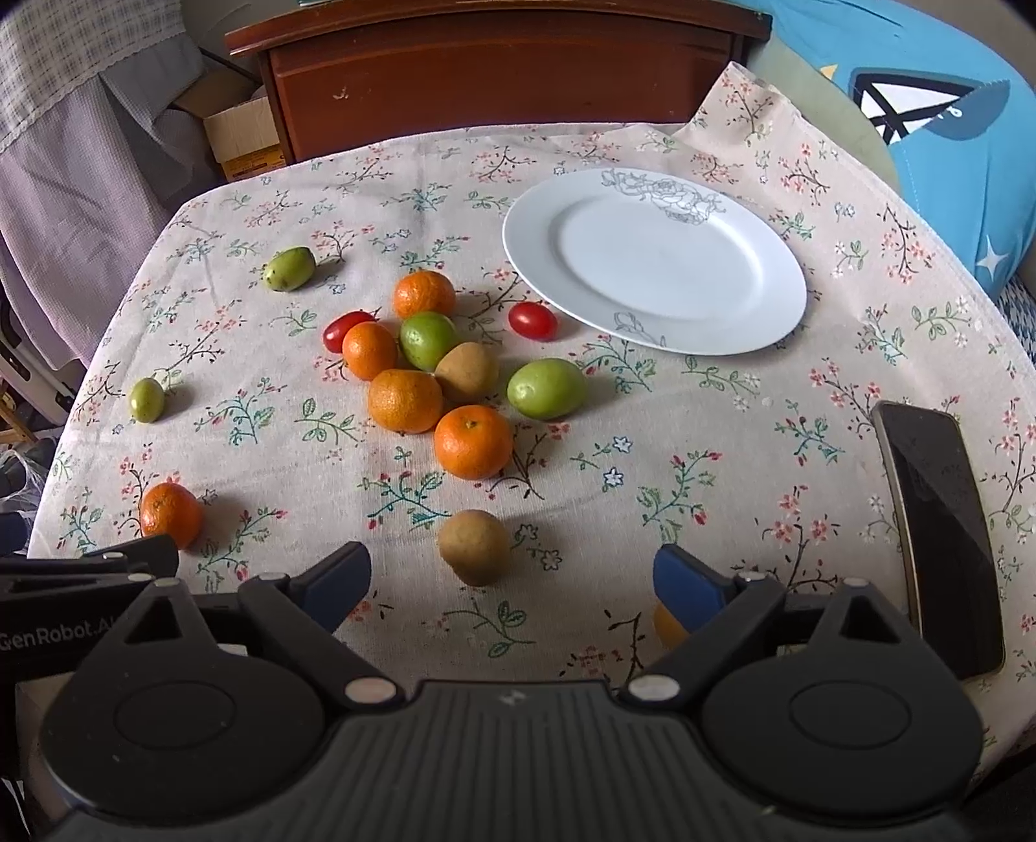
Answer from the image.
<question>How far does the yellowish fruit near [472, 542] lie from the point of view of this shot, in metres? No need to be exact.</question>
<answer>Estimated at 0.17 m.</answer>
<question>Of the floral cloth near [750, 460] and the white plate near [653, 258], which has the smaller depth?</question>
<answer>The floral cloth sits closer.</answer>
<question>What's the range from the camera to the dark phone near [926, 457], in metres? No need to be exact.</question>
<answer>I'd say 0.19 m.</answer>
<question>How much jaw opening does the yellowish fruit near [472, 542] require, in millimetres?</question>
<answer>Approximately 25 mm.</answer>
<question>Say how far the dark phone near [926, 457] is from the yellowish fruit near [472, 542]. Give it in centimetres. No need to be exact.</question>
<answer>Somewhere around 25 cm.</answer>
